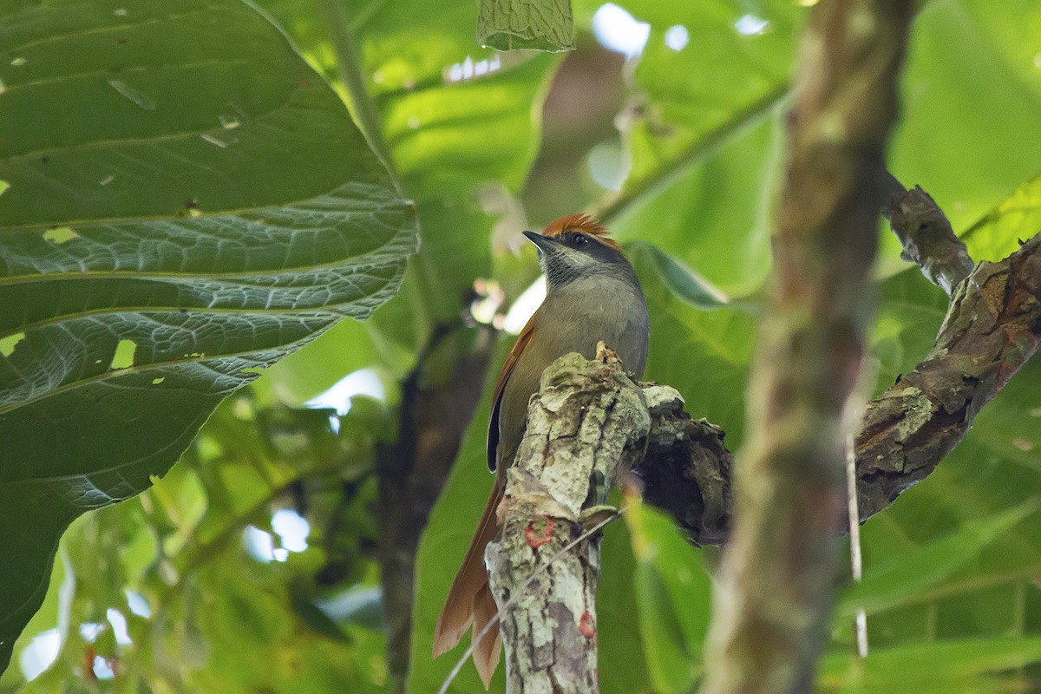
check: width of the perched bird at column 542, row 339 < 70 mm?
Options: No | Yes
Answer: Yes
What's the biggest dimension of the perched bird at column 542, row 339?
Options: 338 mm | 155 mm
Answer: 155 mm
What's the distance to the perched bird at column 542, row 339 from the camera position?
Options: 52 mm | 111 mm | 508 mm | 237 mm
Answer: 508 mm
